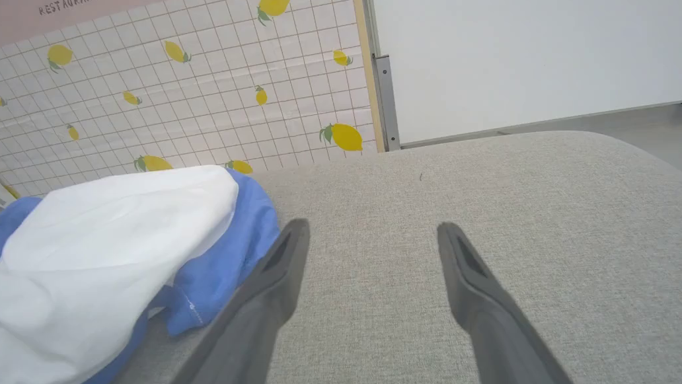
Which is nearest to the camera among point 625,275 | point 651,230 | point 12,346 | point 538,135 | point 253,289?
point 253,289

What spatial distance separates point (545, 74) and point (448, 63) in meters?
0.315

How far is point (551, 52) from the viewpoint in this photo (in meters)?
0.957

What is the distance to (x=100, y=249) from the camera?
21.0 centimetres

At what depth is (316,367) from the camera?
7.39 inches

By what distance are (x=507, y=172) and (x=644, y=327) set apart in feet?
0.612

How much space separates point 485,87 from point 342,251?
3.172ft

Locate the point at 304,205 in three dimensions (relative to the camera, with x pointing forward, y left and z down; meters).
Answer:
(0.342, 0.037, 0.014)

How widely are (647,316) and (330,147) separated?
843 millimetres

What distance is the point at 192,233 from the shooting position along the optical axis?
23.5 centimetres

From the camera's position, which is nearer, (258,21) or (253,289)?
(253,289)

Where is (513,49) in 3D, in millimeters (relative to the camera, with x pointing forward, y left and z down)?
(961, -525, -435)

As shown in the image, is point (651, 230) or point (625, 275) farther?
point (651, 230)

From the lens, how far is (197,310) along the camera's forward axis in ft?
0.726

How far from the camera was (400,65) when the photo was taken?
100.9cm

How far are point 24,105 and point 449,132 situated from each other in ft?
4.256

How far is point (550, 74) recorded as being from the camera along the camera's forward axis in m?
0.989

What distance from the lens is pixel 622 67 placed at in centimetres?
96.0

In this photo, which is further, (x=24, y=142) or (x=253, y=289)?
(x=24, y=142)

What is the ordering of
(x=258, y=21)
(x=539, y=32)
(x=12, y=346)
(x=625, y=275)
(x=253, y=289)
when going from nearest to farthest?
(x=253, y=289) → (x=12, y=346) → (x=625, y=275) → (x=258, y=21) → (x=539, y=32)

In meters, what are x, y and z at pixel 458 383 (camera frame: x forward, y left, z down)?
(0.164, -0.062, 0.101)

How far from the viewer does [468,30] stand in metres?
0.943

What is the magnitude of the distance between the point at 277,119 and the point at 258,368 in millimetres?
916
